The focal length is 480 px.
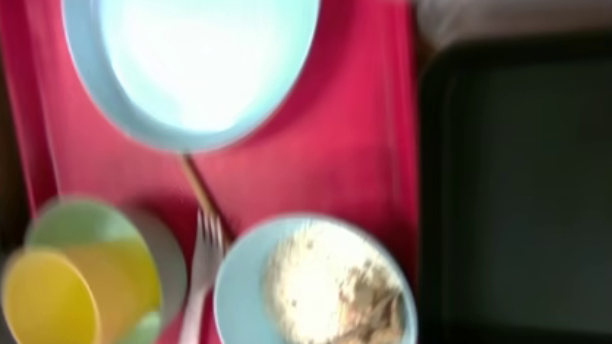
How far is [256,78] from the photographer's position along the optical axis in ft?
0.997

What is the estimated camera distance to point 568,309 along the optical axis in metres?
0.255

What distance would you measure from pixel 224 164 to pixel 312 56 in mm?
93

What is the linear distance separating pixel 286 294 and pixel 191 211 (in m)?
0.092

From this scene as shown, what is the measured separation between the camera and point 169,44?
325 millimetres

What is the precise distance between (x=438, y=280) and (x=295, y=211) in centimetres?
9.9

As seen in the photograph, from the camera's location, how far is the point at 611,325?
248mm

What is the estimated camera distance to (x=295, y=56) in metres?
0.285

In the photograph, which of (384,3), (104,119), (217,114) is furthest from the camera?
(104,119)

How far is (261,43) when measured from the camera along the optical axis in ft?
0.984

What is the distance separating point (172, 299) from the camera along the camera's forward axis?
1.053 feet

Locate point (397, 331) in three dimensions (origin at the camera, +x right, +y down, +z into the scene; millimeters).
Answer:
(55, 96, 279)

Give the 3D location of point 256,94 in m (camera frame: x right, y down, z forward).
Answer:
(-0.031, -0.049, 0.304)

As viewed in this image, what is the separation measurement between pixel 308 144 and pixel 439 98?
0.085 meters

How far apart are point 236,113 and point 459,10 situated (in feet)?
0.481

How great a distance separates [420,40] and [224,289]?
0.188 metres

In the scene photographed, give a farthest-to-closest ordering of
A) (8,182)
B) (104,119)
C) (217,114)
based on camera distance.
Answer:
1. (8,182)
2. (104,119)
3. (217,114)

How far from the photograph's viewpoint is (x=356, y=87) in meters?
0.286

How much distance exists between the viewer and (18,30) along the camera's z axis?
1.211 feet

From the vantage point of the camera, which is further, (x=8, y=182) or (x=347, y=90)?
(x=8, y=182)

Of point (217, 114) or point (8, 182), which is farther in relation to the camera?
point (8, 182)

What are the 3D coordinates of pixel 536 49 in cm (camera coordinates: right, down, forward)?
(11.4, -6.1, 23.4)

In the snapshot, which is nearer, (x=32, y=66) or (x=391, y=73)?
(x=391, y=73)
